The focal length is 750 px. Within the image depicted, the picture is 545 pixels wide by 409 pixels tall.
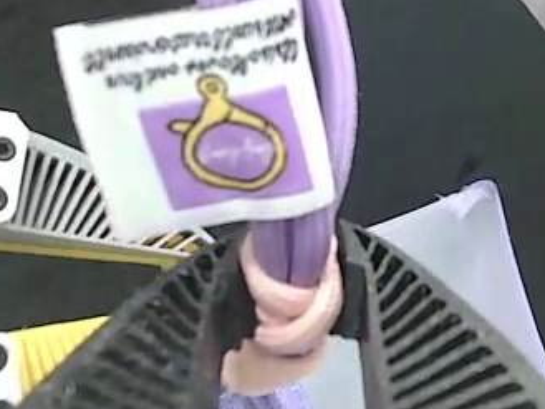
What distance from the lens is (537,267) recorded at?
0.379 meters

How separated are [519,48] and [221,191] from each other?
37.6 cm

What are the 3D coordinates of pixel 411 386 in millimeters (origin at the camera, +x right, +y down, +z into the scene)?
(17, 22, 95)

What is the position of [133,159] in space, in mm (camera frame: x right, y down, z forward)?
(-18, -6, 98)

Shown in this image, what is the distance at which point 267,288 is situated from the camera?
121 mm

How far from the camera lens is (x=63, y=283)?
1.016 ft

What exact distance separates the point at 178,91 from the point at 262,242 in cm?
3.1

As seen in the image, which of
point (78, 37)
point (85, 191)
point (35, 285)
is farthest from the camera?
point (35, 285)

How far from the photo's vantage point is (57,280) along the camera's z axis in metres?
0.309

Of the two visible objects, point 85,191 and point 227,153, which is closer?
point 227,153

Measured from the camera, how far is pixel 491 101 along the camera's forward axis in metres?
0.411

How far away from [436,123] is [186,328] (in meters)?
0.311

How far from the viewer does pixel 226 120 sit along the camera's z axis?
96mm

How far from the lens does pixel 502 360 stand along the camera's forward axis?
9.6cm

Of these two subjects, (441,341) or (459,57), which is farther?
(459,57)

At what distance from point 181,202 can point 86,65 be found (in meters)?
0.021

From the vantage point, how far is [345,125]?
0.362 ft

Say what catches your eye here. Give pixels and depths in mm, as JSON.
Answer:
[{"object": "white tag", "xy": [194, 131], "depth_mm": 97}]
